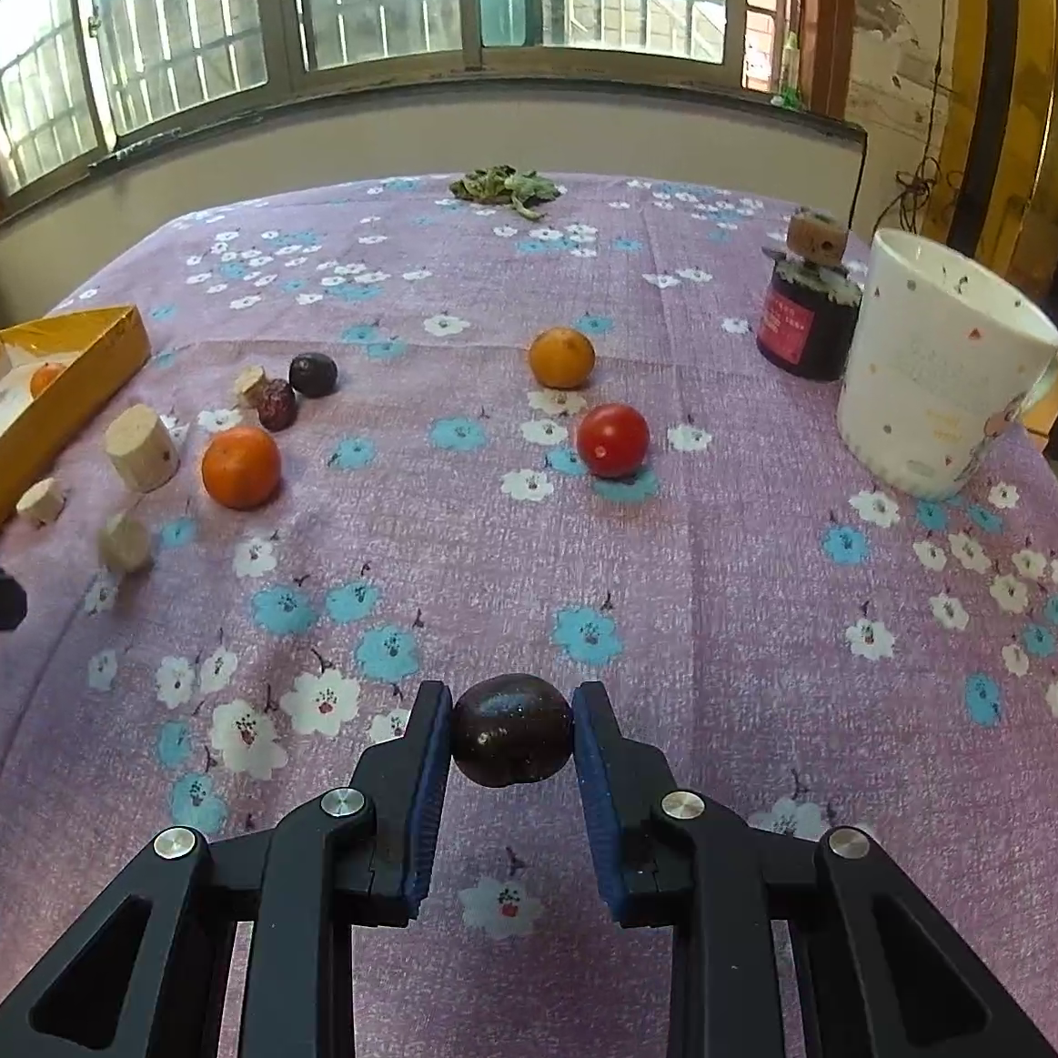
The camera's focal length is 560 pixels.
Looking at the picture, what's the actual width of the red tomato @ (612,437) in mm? 29
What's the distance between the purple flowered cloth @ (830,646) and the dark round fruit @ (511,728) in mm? 130
